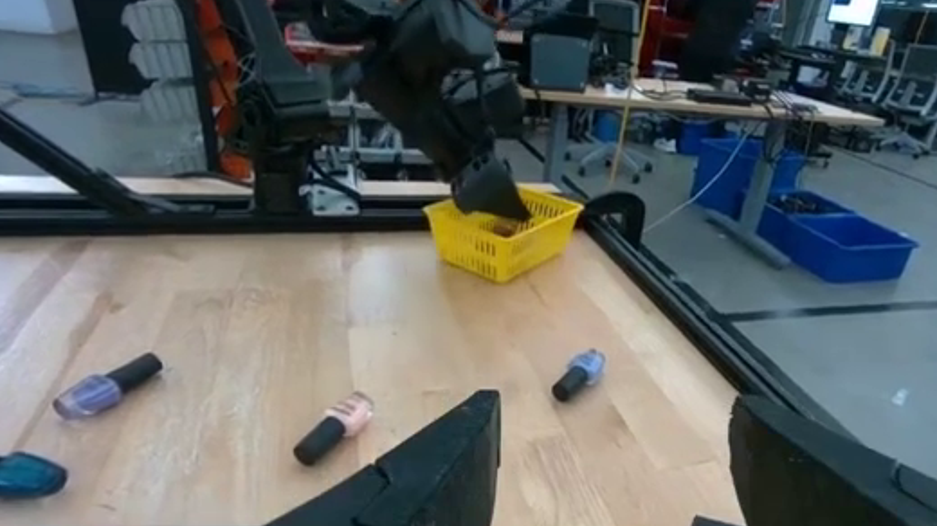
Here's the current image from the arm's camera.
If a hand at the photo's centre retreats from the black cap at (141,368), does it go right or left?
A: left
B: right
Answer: B
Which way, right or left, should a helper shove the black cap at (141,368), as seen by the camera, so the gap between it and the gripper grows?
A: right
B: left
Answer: B
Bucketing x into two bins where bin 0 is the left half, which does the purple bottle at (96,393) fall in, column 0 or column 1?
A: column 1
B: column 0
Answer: B
